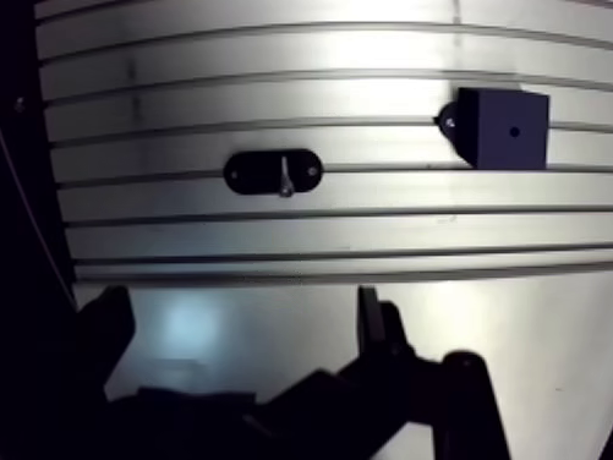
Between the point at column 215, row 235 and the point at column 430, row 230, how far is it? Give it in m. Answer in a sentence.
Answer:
The point at column 430, row 230 and the point at column 215, row 235 sit about 0.241 m from each other.
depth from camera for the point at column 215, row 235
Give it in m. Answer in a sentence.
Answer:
The distance between the lens and the point at column 215, row 235 is 0.527 m.
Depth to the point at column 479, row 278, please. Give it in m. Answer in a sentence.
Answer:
The distance between the lens and the point at column 479, row 278 is 0.525 m.
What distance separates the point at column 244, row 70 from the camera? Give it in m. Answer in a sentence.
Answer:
From the lens, the point at column 244, row 70 is about 0.461 m away.
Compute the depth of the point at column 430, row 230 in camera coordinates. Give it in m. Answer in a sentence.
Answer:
Seen from the camera, the point at column 430, row 230 lies at a depth of 0.515 m.
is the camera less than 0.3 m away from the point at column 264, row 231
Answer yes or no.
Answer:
No.
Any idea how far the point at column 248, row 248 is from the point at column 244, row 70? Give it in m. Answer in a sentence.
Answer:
From the point at column 248, row 248 to the point at column 244, row 70 it is 0.198 m.
